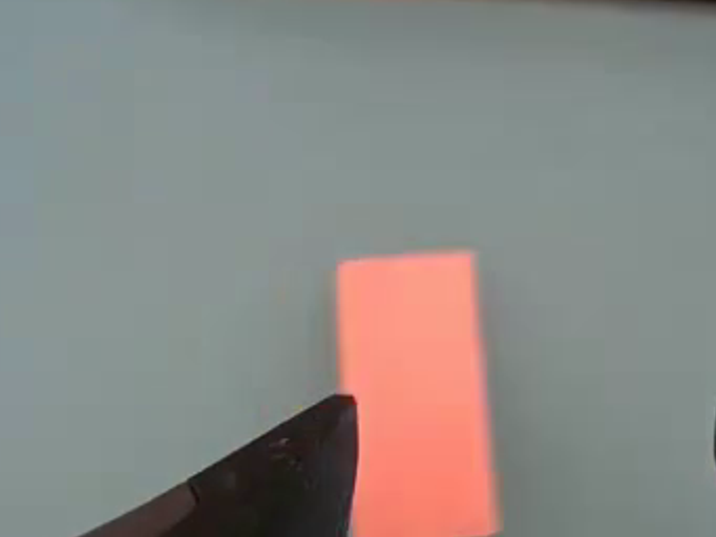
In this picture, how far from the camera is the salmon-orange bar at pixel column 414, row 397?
About 13.6 centimeters.
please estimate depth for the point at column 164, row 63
About 17.3 centimeters.
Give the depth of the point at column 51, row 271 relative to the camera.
About 16.0 centimeters.
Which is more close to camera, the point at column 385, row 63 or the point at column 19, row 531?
The point at column 19, row 531.
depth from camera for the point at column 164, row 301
About 15.8 centimeters.
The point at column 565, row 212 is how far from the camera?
About 15.9 centimeters.
